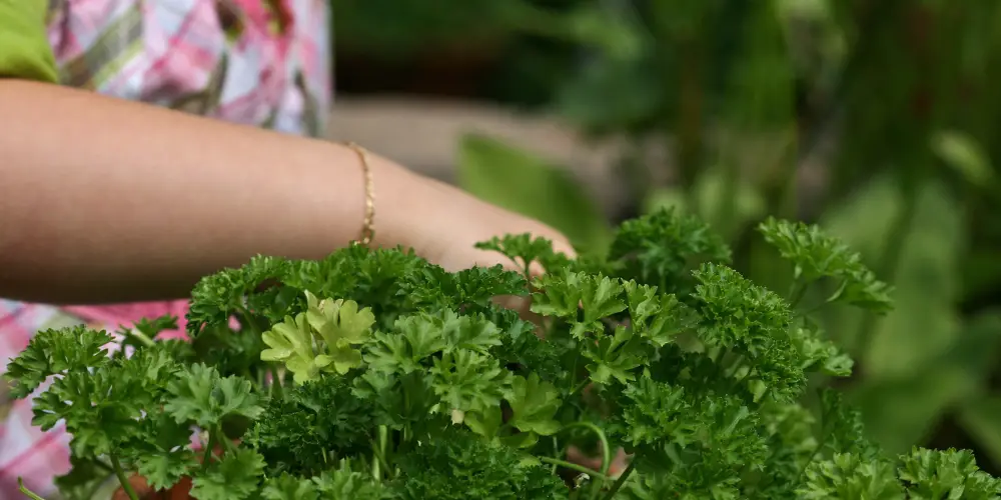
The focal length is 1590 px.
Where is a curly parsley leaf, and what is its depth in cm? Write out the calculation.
Position in the image: (749, 329)
Opposite edges: (701, 266), (799, 394)
Span in pixels = sqrt((799 - 701)^2 + (394 - 266)^2) = 161 px
Actual span ≈ 6.0 cm
Depth = focal length * actual span / span in pixels = 1590 * 6.0 / 161 = 59.3 cm
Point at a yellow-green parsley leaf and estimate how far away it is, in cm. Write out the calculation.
Position in the image: (319, 338)
Opposite edges: (260, 358), (374, 319)
Span in pixels = sqrt((374 - 260)^2 + (358 - 319)^2) = 120 px
Actual span ≈ 4.4 cm
Depth = focal length * actual span / span in pixels = 1590 * 4.4 / 120 = 58.3 cm
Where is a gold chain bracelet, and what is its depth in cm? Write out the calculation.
Position in the image: (368, 195)
Opposite edges: (362, 147), (370, 242)
Span in pixels = sqrt((370 - 362)^2 + (242 - 147)^2) = 95 px
Actual span ≈ 4.4 cm
Depth = focal length * actual span / span in pixels = 1590 * 4.4 / 95 = 73.6 cm
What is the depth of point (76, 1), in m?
0.808
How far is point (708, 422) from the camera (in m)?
0.580
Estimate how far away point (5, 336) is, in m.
0.792
